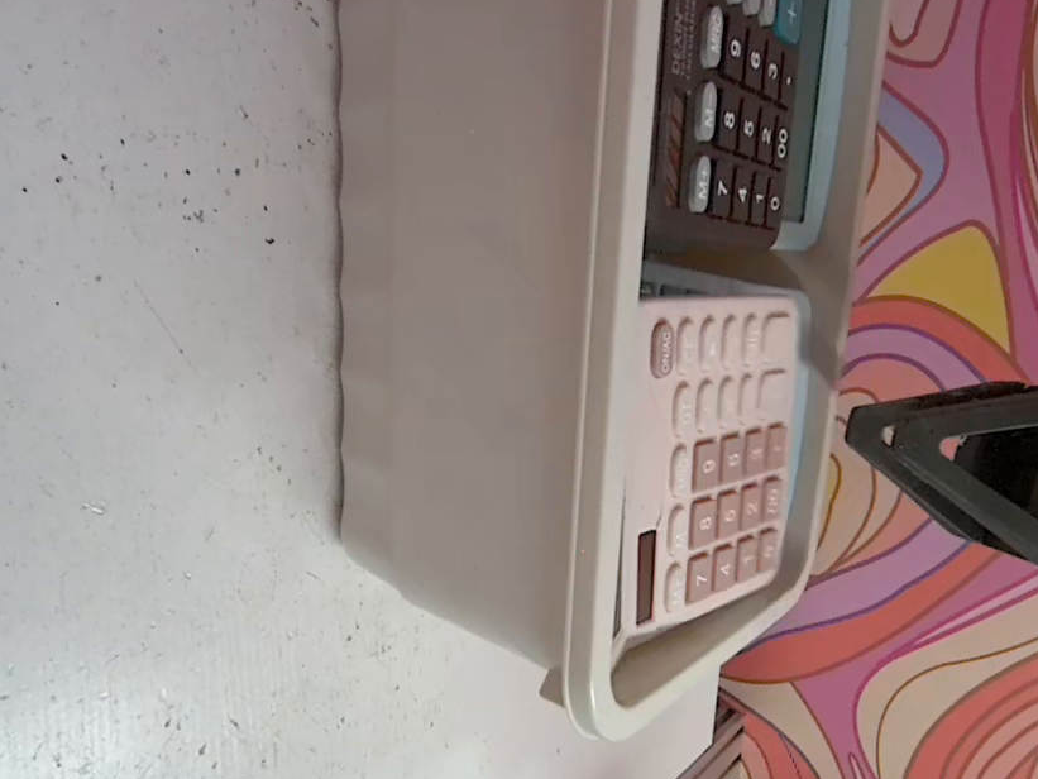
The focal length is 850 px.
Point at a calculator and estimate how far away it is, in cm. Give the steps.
Pixel: (717, 348)
Edge pixels: (701, 614), (720, 296)
Size in pixels = sqrt((720 - 701)^2 + (614 - 296)^2) = 319 px
Actual size: about 11.7 cm
Depth = focal length * actual size / size in pixels = 850 * 11.7 / 319 = 31.2 cm
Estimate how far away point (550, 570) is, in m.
0.268
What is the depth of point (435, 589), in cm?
31.3
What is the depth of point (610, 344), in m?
0.239
